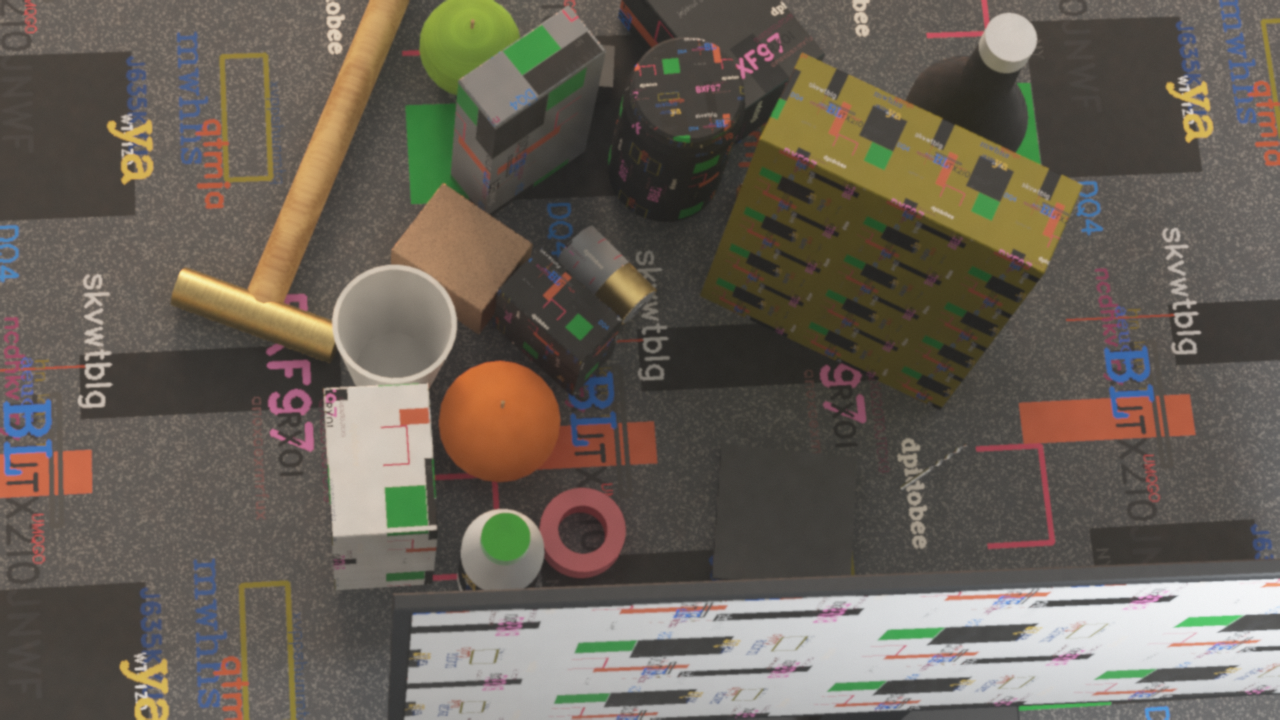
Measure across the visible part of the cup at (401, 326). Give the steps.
Physical span: about 7.7 cm
Opposite edges: (333, 325), (456, 327)
Span in the image = sqrt((456 - 333)^2 + (327 - 325)^2) = 123 px
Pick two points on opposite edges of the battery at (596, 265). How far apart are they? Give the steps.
Physical span: about 6.5 cm
Opposite edges: (571, 240), (641, 309)
Span in the image = sqrt((641 - 571)^2 + (309 - 240)^2) = 98 px
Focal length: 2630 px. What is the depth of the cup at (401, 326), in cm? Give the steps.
Distance from the camera = focal length * physical span / span in the image = 2630 * 7.7 / 123 = 164.6 cm
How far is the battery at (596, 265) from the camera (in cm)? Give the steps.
Distance from the camera = focal length * physical span / span in the image = 2630 * 6.5 / 98 = 174.4 cm
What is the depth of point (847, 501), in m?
1.725
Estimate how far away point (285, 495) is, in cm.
169.5
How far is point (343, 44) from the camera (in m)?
1.789
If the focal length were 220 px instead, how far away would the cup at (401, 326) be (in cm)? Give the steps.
Distance from the camera = focal length * physical span / span in the image = 220 * 7.7 / 123 = 13.8 cm
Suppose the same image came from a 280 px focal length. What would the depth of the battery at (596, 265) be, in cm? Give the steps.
Distance from the camera = focal length * physical span / span in the image = 280 * 6.5 / 98 = 18.6 cm
